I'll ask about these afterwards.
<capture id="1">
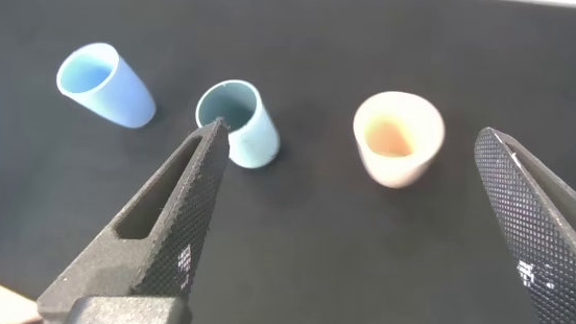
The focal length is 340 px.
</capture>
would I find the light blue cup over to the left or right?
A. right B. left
B
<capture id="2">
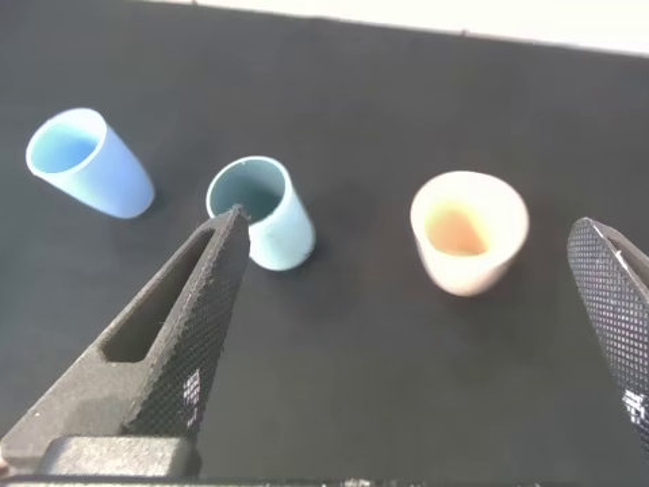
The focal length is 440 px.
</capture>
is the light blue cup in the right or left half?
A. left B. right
A
